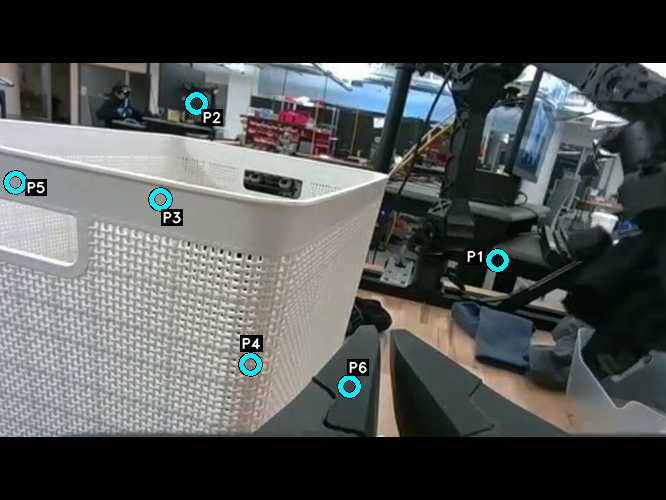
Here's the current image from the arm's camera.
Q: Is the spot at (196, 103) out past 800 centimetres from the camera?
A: nope
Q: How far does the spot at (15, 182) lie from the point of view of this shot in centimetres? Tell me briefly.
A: Estimated at 20.2 centimetres.
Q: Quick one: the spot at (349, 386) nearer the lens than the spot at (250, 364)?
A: yep
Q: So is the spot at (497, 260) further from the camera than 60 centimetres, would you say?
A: yep
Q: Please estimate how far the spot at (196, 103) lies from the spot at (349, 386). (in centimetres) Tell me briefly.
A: roughly 367.5 centimetres
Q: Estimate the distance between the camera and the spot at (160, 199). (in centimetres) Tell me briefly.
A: Somewhere near 18.9 centimetres.
